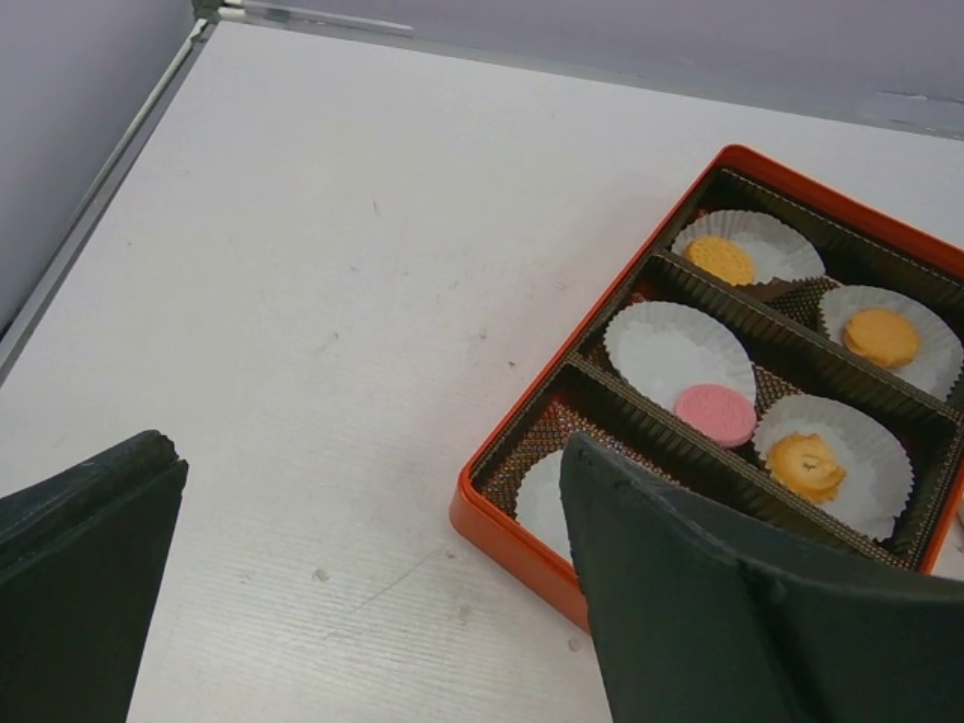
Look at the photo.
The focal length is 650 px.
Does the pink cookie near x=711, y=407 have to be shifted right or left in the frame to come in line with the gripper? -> left
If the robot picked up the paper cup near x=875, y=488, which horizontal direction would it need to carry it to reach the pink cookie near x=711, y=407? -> left
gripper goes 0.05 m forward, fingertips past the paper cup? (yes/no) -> No
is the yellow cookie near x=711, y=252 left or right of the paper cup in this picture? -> left
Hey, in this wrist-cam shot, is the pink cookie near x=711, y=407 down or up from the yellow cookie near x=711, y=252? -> down
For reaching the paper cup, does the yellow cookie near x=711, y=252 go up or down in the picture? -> down
